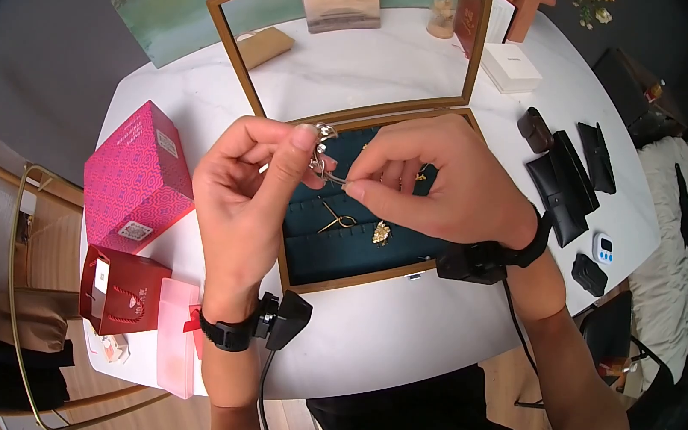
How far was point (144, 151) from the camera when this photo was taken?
0.330m

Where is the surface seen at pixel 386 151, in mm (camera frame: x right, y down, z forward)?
(26, -39, 156)

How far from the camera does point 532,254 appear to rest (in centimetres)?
16.7

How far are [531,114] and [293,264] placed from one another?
1.638ft

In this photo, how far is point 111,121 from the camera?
516 millimetres

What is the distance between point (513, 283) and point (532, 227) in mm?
130

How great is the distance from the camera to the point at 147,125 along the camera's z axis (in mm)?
347

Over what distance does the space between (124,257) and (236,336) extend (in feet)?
1.255

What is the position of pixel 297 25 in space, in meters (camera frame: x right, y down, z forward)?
(-0.115, -0.480, 0.532)

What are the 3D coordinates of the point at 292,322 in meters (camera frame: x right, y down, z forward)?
(-0.045, 0.094, 0.214)

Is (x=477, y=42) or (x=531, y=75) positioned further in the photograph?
(x=531, y=75)

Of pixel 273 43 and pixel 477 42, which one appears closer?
pixel 477 42

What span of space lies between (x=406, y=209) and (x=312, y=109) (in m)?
0.364

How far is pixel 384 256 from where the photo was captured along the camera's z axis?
36.5 centimetres

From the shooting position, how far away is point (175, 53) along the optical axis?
0.520 metres

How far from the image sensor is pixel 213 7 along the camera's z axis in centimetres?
19.8

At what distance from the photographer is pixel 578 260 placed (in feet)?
1.120

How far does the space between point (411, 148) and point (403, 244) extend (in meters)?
0.236

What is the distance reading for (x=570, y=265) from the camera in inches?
13.58

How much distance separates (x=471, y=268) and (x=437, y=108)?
31.6 cm
